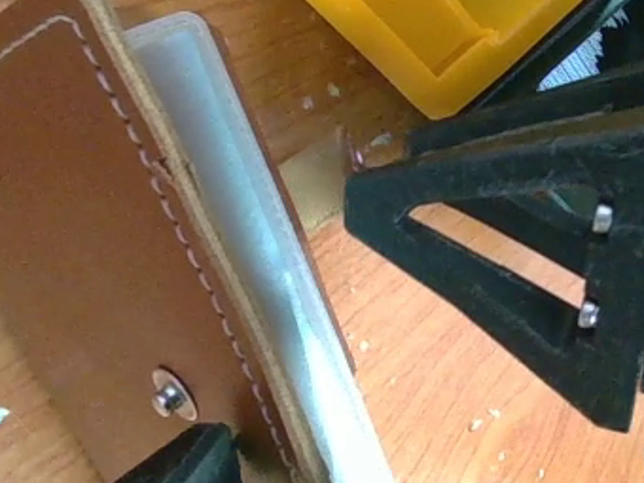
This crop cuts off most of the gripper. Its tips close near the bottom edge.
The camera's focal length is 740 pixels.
(1) Which ways, and how much each, should the gripper shift so its fingertips land on the yellow bin at pixel (x=444, y=16), in mm? Use a full sentence.
Solution: From the current fingertip position, the yellow bin at pixel (x=444, y=16) is reached by moving 1 millimetre right, 32 millimetres up and 134 millimetres forward.
(2) Which side would I find the card holder at pixel (x=69, y=154) on relative to my fingers, left or right? Use a full sentence.
Solution: The side of the gripper that the card holder at pixel (x=69, y=154) is on is the left.
(3) How far does the hand have to reach forward to get level with the card holder at pixel (x=69, y=154), in mm? Use a full sentence.
Solution: Ignoring sideways offset, the card holder at pixel (x=69, y=154) is ahead of the fingertips along the gripper's pointing direction by 19 millimetres.
